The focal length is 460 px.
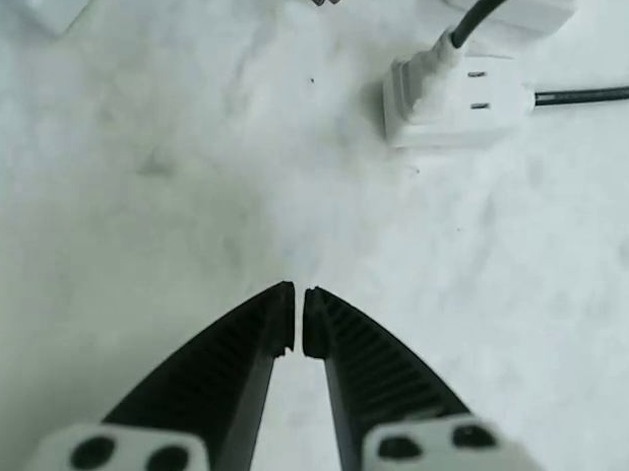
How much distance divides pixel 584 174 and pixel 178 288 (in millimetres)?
163

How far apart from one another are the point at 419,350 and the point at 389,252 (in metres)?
0.038

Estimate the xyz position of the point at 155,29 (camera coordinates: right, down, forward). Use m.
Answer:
(-0.065, -0.084, 0.187)

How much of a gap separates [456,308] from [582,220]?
0.059 m

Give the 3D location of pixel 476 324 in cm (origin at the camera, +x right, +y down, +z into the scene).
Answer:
(6.1, 3.3, 17.6)

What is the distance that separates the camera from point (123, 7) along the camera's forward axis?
188 millimetres

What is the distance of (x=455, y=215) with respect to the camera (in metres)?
0.179

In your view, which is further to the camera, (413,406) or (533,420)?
(533,420)

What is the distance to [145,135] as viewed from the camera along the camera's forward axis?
0.184 meters

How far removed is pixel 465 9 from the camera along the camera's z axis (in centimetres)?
18.1

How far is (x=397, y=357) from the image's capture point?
0.102 metres

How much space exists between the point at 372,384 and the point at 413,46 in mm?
143

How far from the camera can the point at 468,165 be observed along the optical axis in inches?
7.12

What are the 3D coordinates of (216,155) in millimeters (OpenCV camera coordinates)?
(-39, -32, 181)

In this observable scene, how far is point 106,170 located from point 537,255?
17.1 centimetres

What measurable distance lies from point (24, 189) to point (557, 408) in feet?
0.725

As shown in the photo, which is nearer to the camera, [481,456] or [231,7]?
[481,456]

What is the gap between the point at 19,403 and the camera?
0.577 ft

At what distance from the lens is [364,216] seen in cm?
17.9

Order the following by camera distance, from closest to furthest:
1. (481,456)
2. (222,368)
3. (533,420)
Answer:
(481,456), (222,368), (533,420)

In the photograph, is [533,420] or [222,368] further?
[533,420]

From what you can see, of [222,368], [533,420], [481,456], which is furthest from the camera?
[533,420]

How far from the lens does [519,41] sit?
0.184 metres
